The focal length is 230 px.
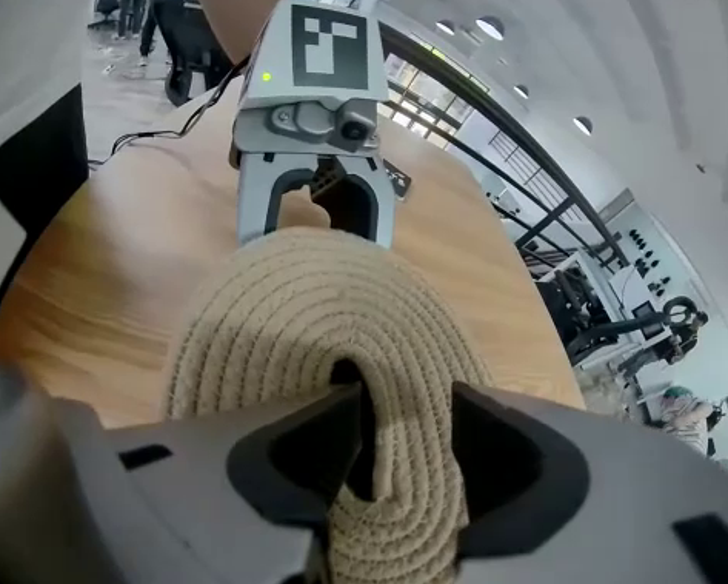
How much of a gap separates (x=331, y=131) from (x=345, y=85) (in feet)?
0.106

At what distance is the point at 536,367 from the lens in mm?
312

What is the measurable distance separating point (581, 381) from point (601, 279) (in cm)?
122.9

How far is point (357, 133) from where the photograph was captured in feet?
0.457

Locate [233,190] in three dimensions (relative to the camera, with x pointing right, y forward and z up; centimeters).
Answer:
(-16.0, 25.2, 11.7)

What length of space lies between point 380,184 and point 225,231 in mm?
167

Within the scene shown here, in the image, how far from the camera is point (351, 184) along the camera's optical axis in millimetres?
172

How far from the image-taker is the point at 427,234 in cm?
36.7

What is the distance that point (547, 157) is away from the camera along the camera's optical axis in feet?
2.727

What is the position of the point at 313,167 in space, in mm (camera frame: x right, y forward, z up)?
(-36, 144, 83)

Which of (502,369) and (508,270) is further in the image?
(508,270)

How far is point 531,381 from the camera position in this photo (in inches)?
11.43

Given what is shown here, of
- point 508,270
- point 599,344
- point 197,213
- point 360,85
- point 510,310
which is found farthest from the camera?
point 599,344

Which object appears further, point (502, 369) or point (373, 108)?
point (502, 369)

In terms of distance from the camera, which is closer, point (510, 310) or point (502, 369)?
point (502, 369)

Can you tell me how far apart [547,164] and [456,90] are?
641mm

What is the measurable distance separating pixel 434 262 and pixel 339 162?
0.226 meters

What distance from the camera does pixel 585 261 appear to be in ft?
4.079

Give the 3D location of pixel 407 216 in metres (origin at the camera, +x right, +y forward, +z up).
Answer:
(0.070, 0.371, 0.127)

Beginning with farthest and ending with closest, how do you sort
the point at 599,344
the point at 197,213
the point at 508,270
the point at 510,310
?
the point at 599,344 > the point at 508,270 > the point at 510,310 > the point at 197,213

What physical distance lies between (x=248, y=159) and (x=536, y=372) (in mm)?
450

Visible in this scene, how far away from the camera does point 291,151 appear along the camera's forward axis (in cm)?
13.5

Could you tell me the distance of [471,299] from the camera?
32.7 centimetres
